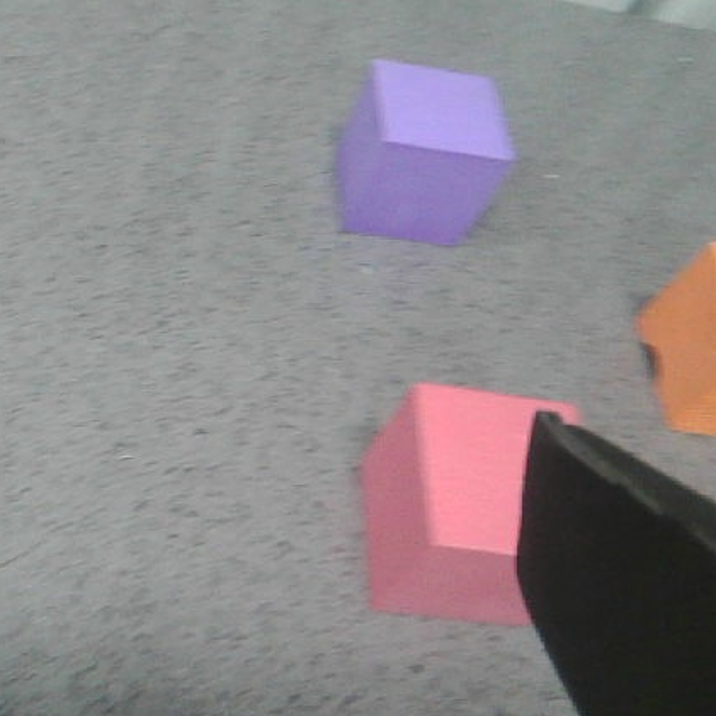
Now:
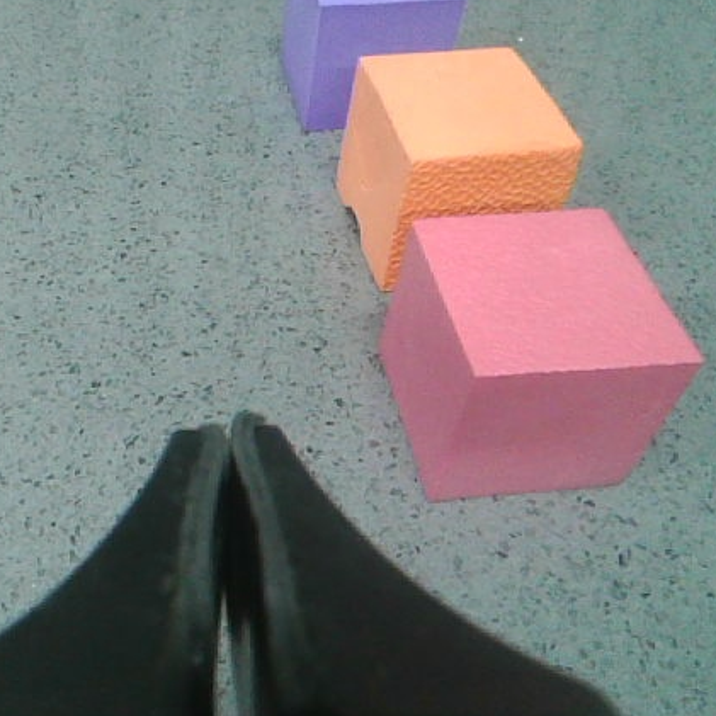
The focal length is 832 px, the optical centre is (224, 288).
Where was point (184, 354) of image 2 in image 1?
[198, 431]
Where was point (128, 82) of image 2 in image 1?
[196, 144]
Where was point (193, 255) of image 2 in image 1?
[222, 336]
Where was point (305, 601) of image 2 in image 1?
on the gripper
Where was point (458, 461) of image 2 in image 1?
[402, 590]
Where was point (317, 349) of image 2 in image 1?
[309, 450]
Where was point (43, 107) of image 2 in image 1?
[118, 154]
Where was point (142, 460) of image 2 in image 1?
[148, 521]
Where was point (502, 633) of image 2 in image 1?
out of view
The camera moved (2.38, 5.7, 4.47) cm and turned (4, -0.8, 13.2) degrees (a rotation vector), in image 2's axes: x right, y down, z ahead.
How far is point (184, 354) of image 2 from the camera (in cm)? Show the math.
In image 1: (198, 431)
Lens distortion: small
Corrected for the turn = (198, 431) rotated by (-4, 0.8, -13.2) degrees = (250, 492)
Shift in y = 492 - 354 = 138 px
Pixels from centre = 492 - 288 = 204 px
Depth = (focal length * move down - pixels from centre * move ahead) / shift = (832 * 5.7 - 204 * 4.47) / 138 = (4742.4 - 911.88) / 138 = 3830.52 / 138 = 27.8 cm
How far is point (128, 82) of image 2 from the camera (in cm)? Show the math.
In image 1: (196, 144)
Lens distortion: small
Corrected for the turn = (196, 144) rotated by (-4, 0.8, -13.2) degrees = (183, 212)
Shift in y = 212 - 82 = 130 px
Pixels from centre = 212 - 288 = -76 px
Depth = (focal length * move down - pixels from centre * move ahead) / shift = (832 * 5.7 - (-76) * 4.47) / 130 = (4742.4 - (-339.72)) / 130 = 5082.12 / 130 = 39.1 cm
